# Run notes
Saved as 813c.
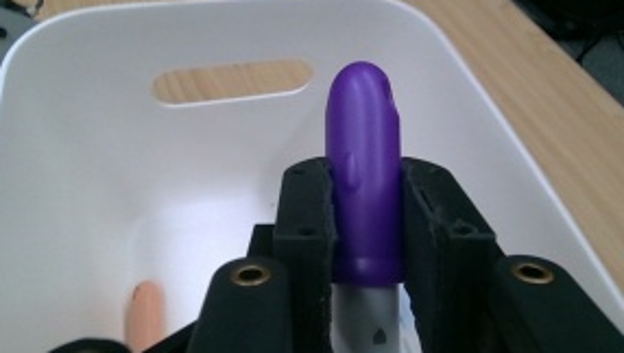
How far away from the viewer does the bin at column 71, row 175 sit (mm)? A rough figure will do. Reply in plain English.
Looks like 220 mm.
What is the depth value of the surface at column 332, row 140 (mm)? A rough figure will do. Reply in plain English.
104 mm.
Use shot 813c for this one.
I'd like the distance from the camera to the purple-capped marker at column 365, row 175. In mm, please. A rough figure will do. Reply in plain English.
Around 94 mm.
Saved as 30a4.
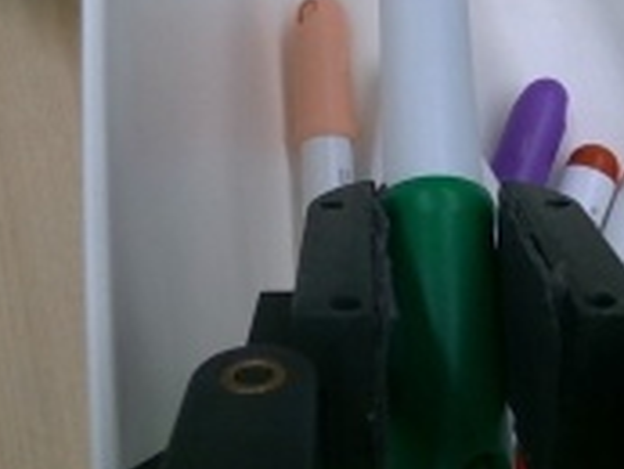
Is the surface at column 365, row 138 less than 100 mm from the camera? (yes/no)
No
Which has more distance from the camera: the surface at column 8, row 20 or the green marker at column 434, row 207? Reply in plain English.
The surface at column 8, row 20 is further away.
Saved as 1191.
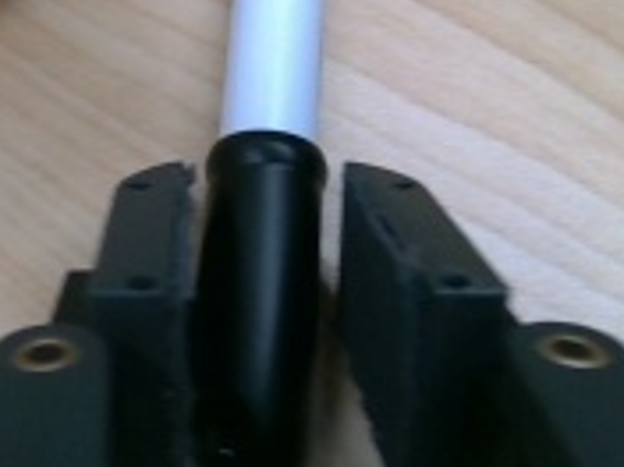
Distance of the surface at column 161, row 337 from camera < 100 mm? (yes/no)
Yes
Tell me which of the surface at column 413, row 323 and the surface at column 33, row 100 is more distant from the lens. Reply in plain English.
It would be the surface at column 33, row 100.
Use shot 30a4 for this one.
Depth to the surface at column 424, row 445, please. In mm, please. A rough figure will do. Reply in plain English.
81 mm from the camera.
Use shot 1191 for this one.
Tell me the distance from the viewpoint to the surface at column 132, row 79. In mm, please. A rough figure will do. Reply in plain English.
About 121 mm from the camera.
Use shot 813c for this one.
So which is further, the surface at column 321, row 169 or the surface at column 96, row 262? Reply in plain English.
The surface at column 96, row 262 is the more distant one.
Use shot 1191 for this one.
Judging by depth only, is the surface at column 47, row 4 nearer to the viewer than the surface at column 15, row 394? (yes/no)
No
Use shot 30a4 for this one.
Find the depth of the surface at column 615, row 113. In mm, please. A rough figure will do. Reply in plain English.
It's roughly 226 mm from the lens.
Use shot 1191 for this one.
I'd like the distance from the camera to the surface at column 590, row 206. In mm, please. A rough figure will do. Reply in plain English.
Approximately 125 mm.
